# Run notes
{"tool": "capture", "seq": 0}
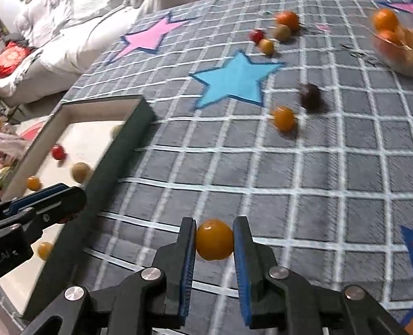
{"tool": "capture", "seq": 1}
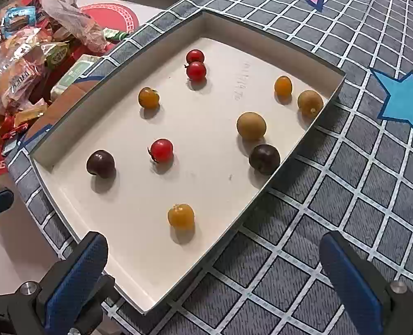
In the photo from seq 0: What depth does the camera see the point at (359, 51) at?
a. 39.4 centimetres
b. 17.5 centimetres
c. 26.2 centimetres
c.
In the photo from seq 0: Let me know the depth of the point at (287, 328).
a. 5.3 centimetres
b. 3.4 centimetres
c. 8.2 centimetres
a.
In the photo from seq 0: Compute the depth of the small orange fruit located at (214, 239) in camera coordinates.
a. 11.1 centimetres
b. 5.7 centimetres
a.
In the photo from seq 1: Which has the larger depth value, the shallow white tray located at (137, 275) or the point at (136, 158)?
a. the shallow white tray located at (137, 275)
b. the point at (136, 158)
b.
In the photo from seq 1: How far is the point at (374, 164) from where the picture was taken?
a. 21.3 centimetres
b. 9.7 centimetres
a.
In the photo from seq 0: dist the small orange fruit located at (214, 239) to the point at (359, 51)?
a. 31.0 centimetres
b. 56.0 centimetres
a.
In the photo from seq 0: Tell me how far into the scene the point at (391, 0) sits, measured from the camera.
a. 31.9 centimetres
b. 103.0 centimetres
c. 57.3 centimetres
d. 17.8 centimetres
a.
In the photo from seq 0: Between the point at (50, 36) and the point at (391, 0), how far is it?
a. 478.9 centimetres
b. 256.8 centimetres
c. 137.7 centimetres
b.
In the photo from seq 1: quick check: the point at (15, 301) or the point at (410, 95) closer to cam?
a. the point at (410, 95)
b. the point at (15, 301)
b.
